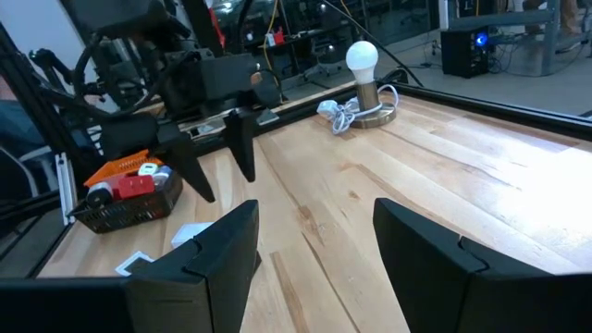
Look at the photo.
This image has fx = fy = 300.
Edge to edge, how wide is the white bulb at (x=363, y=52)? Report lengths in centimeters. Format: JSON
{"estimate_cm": 5.6}

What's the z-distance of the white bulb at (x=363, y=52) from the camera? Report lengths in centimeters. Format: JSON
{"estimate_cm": 57.5}

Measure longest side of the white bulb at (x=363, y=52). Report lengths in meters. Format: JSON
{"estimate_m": 0.080}

